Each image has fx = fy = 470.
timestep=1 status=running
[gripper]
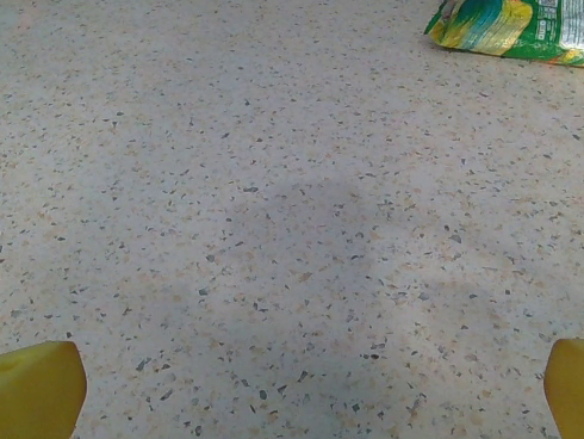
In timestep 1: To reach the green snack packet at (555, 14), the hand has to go right.
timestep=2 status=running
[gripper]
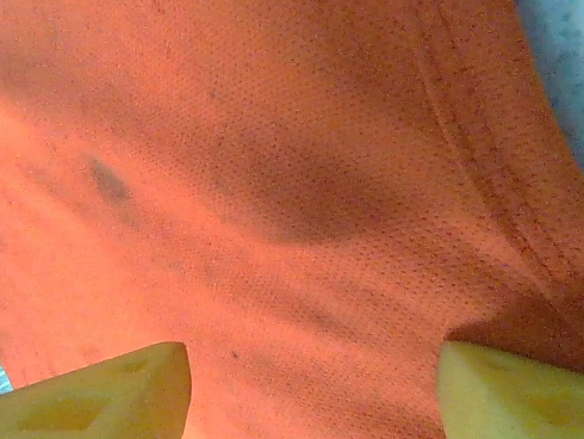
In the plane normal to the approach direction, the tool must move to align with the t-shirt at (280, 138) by 0.7 cm left and 3.9 cm up.
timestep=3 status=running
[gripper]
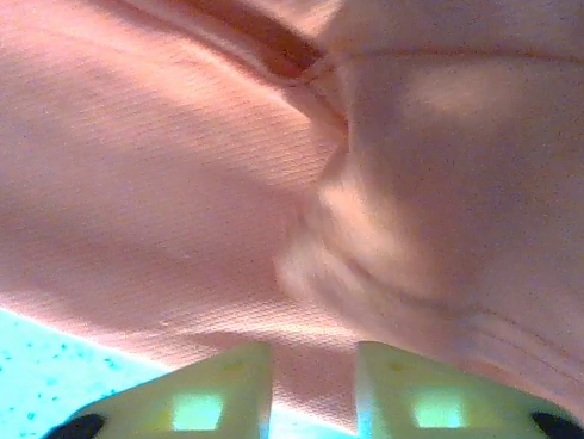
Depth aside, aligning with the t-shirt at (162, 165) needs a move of 4.2 cm left and 2.2 cm up.
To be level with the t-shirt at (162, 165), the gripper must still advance 5.1 cm.
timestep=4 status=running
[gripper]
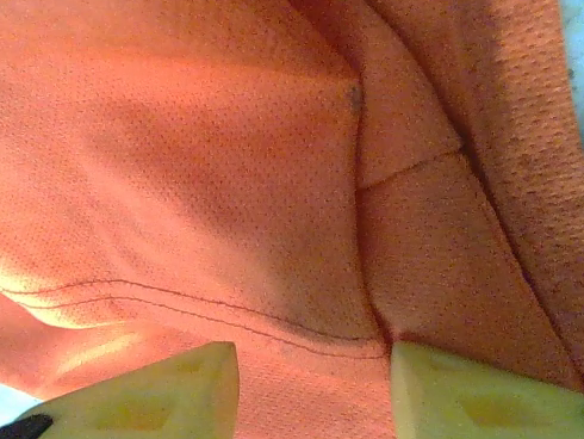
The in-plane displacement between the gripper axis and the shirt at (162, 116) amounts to 3.2 cm left and 4.3 cm up.
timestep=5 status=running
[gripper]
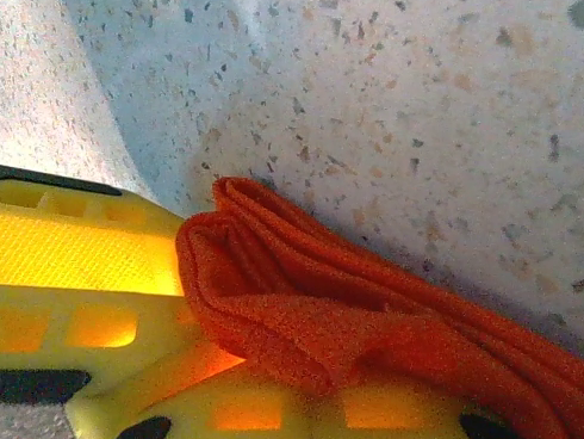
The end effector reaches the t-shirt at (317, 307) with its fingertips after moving 0.0 cm right, 2.6 cm up and 1.3 cm back.
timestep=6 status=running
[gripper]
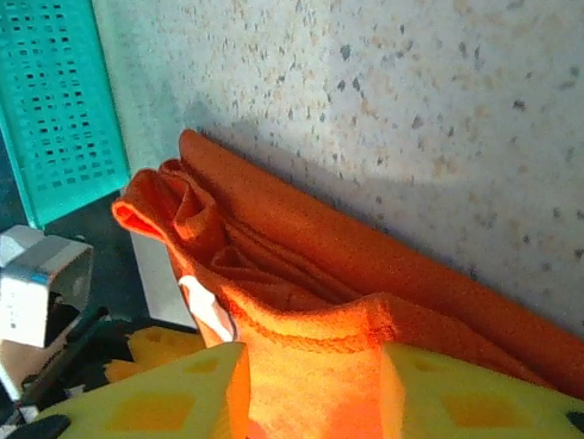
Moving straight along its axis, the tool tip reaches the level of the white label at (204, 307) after 5.1 cm.
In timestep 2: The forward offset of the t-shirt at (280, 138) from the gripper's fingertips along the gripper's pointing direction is 2.4 cm.
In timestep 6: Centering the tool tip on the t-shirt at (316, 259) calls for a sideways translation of 0.1 cm right.
